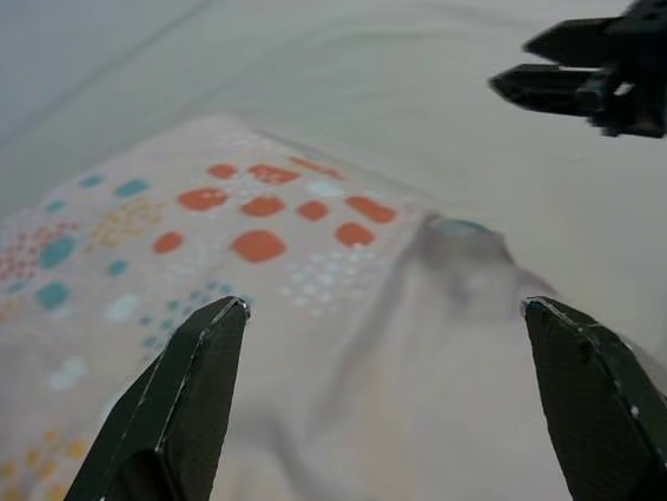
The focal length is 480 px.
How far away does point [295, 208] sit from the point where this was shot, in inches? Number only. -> 11.7
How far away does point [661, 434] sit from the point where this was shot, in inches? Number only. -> 2.6
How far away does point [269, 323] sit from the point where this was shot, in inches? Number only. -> 9.3
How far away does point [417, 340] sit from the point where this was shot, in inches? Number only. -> 11.0
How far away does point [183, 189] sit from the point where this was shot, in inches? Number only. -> 13.0
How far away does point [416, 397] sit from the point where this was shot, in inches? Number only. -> 10.0
